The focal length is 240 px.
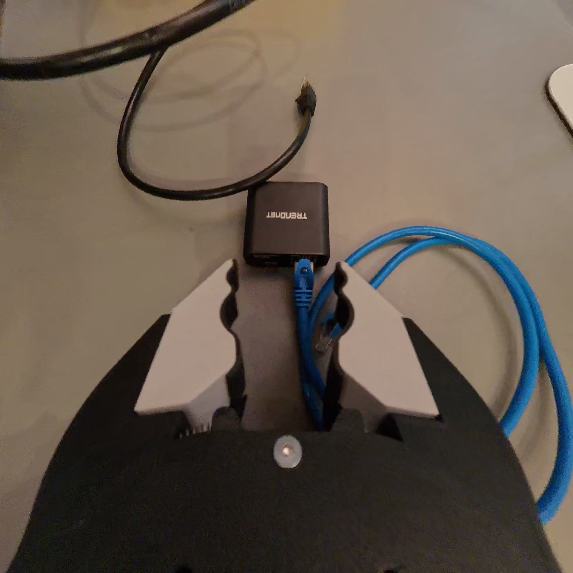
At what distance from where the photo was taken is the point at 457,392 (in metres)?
0.066

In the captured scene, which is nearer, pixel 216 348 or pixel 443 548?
pixel 443 548

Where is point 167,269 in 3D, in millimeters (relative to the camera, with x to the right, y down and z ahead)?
(-80, -11, 162)

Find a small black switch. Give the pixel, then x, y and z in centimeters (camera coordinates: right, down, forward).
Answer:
(286, 223), at (0.0, -3.9, 14.9)

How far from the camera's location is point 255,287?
159 millimetres

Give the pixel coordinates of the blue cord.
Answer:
(302,279)

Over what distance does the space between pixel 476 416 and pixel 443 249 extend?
136mm

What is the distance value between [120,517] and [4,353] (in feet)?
0.589

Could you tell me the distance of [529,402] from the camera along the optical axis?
14.1 centimetres

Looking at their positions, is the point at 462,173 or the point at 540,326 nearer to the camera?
the point at 540,326

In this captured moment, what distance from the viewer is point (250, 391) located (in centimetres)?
14.3

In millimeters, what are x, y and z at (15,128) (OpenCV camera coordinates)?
(-216, -126, 192)

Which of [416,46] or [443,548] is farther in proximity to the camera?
[416,46]

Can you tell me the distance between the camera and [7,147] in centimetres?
18.7

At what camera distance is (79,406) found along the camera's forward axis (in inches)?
5.51

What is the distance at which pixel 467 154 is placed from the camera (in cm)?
18.7

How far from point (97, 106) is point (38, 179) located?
7.6cm

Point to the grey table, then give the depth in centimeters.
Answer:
(93,279), 16.0 centimeters

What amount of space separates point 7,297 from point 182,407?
0.184 metres

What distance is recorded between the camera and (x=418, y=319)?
154mm
